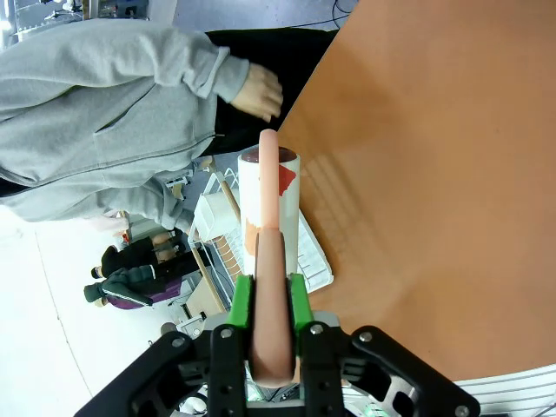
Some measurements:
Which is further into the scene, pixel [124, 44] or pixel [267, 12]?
pixel [267, 12]
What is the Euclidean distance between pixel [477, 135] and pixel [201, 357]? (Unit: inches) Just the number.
14.8
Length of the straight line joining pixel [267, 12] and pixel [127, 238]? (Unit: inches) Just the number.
175.1
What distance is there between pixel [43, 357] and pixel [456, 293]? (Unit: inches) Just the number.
218.7
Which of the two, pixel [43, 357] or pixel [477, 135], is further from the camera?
pixel [43, 357]
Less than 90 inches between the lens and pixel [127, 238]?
No.
